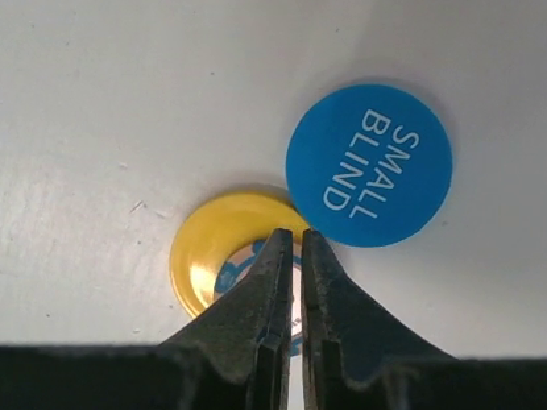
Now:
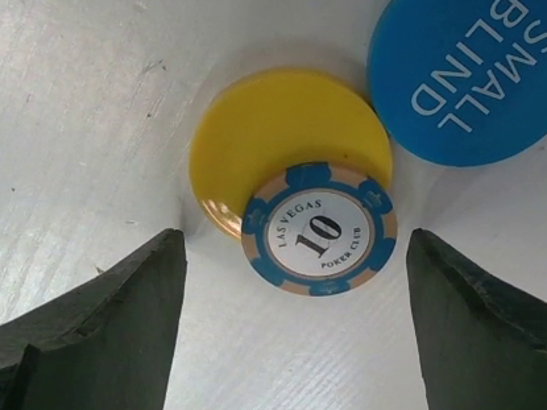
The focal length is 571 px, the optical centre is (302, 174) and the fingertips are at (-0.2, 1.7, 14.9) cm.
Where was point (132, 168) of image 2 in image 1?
[132, 286]
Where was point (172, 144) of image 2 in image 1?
[157, 262]
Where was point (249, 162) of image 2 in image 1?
[214, 267]
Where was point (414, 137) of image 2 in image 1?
[334, 228]
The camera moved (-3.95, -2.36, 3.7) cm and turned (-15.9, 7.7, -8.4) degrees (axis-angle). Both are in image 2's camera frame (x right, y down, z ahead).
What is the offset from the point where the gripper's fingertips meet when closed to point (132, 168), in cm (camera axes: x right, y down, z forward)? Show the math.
Same point in image 1: (132, 286)
Lens distortion: small
Corrected for the turn = (132, 286) rotated by (15.9, -7.7, 8.4) degrees = (43, 95)
Shift in x = 43 - 132 = -89 px
Pixels from centre = 43 - 302 = -259 px
Depth = (focal length · move right - pixels from centre · move ahead) / shift = (571 · (-3.95) - (-259) · 3.7) / (-89) = (-2255.45 - (-958.3)) / (-89) = -1297.15 / (-89) = 14.6 cm
Right of the camera = (x - centre x) · depth / focal length = (132 - 302) · 14.6 / 571 = -4.3 cm
Down from the camera = (y - centre y) · depth / focal length = (168 - 174) · 14.6 / 571 = -0.2 cm
Offset = (right, down, depth) - fingertips = (-4.3, -0.2, 14.6) - (-0.2, 1.7, 14.9) = (-4.1, -1.9, -0.3) cm
Between the fingers? maybe
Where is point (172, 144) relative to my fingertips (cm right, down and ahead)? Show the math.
Same point in image 1: (157, 262)
Lens distortion: small
Corrected for the turn = (157, 262) rotated by (15.9, -7.7, 8.4) degrees = (71, 74)
Shift in x = 71 - 172 = -101 px
Pixels from centre = 71 - 302 = -231 px
Depth = (focal length · move right - pixels from centre · move ahead) / shift = (571 · (-3.95) - (-231) · 3.7) / (-101) = (-2255.45 - (-854.7)) / (-101) = -1400.75 / (-101) = 13.9 cm
Right of the camera = (x - centre x) · depth / focal length = (172 - 302) · 13.9 / 571 = -3.2 cm
Down from the camera = (y - centre y) · depth / focal length = (144 - 174) · 13.9 / 571 = -0.7 cm
Offset = (right, down, depth) - fingertips = (-3.2, -0.7, 13.9) - (-0.2, 1.7, 14.9) = (-3.0, -2.4, -1.0) cm
Between the fingers? no
